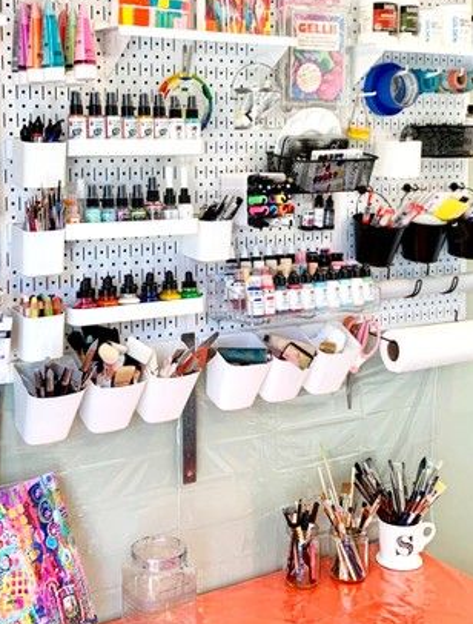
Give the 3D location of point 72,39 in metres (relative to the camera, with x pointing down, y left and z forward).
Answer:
(-0.45, 0.27, 1.39)

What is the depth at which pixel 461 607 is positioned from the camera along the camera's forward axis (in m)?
1.79

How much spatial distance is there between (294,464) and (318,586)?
25cm

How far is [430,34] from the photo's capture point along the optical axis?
1842mm

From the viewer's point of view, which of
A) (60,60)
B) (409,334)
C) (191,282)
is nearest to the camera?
(60,60)

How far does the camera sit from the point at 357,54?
5.98 ft

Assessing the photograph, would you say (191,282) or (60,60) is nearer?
(60,60)

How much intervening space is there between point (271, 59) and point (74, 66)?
1.50 ft

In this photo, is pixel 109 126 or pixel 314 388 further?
pixel 314 388

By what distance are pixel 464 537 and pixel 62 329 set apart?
1.31m

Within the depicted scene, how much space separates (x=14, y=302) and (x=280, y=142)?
63cm

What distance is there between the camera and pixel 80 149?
1436 millimetres

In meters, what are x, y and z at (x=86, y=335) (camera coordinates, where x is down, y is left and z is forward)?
(0.04, 0.27, 1.56)

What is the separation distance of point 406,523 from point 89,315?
85 centimetres

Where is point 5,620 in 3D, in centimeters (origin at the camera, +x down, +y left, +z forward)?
(49, 37, 142)

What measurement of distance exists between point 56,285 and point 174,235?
0.24m

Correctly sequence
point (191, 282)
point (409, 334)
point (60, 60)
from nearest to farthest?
1. point (60, 60)
2. point (191, 282)
3. point (409, 334)

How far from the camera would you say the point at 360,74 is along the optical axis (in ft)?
6.01

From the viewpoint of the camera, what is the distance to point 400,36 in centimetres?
180

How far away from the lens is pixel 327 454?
2.00 m

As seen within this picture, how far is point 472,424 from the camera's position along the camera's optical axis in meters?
2.26

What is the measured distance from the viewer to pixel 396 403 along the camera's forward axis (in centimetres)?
210

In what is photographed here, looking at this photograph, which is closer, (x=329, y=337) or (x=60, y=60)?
(x=60, y=60)
